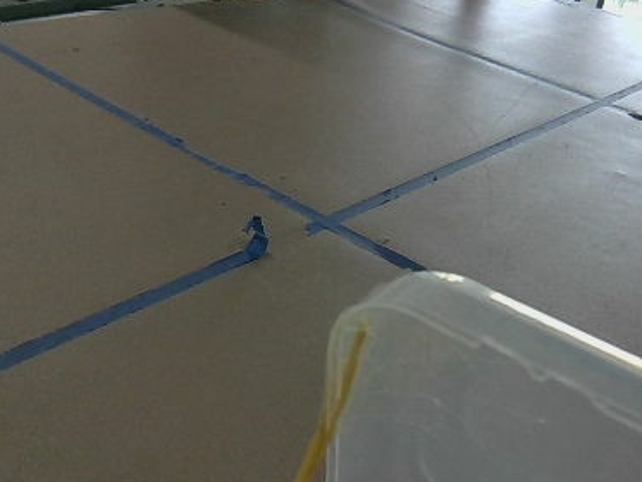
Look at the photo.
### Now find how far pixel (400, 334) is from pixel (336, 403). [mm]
27mm

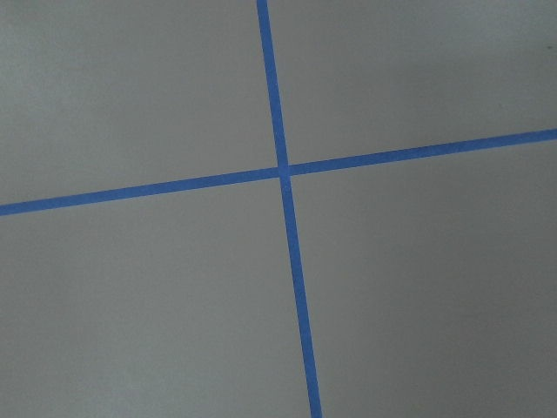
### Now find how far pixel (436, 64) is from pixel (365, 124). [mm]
86mm

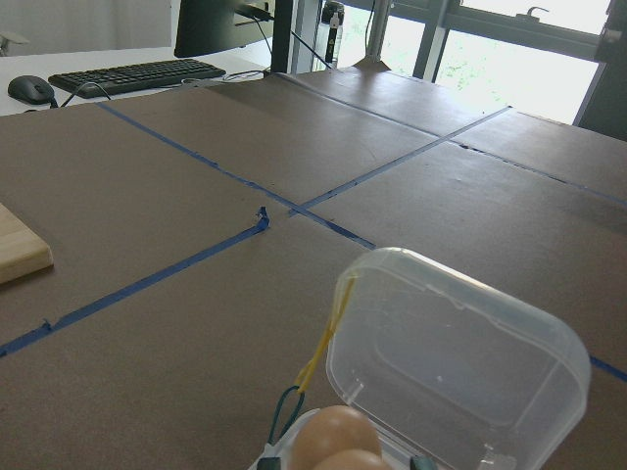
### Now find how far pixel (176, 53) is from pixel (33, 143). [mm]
375mm

